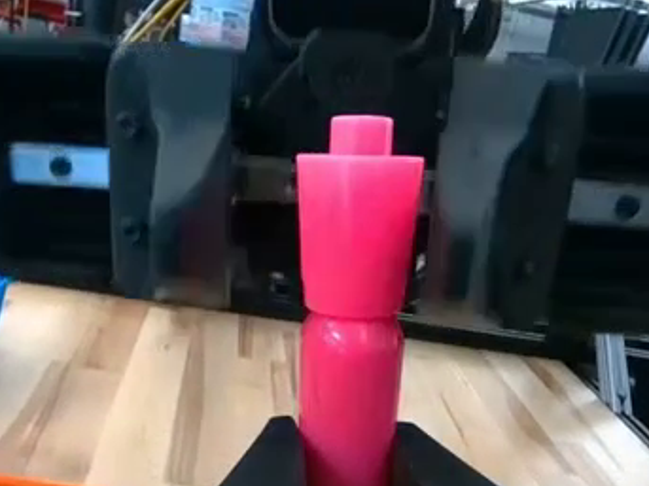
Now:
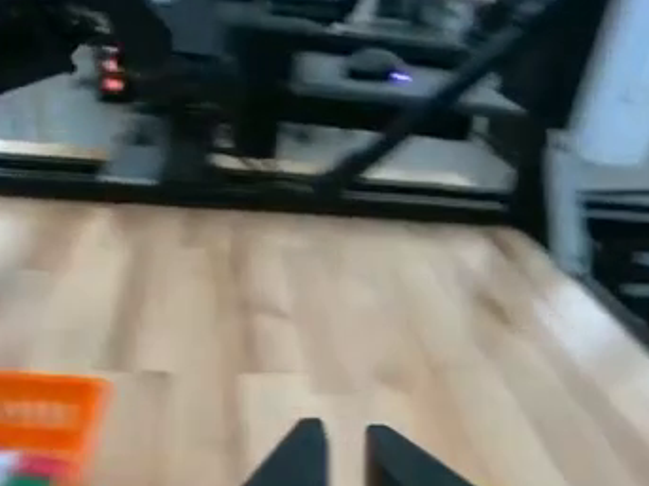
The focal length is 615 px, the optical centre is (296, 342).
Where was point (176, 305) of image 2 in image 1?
[236, 418]
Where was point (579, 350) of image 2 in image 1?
out of view
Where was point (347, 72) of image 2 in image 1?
hidden
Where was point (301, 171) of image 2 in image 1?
hidden
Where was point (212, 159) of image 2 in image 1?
[269, 272]
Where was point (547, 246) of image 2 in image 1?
[592, 382]
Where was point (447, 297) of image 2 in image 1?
[500, 430]
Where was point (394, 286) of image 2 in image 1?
[447, 414]
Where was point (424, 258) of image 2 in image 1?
[473, 385]
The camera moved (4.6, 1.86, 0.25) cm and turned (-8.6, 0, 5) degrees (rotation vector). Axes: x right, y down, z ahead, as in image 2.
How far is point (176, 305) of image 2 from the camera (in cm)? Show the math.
Match in image 1: (236, 418)
Lens distortion: small
Corrected for the turn = (236, 418) rotated by (8.6, 0, -5) degrees = (239, 330)
Disparity in x = 239 - 176 = 63 px
Pixels from centre = 239 - 296 = -57 px
Depth = (focal length * move right - pixels from centre * move ahead) / disparity = (615 * 4.6 - (-57) * 0.25) / 63 = (2829 - (-14.25)) / 63 = 2843.25 / 63 = 45.1 cm
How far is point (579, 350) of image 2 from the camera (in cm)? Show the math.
Match in image 1: out of view, so can't triangulate
Depth ≈ 46.2 cm
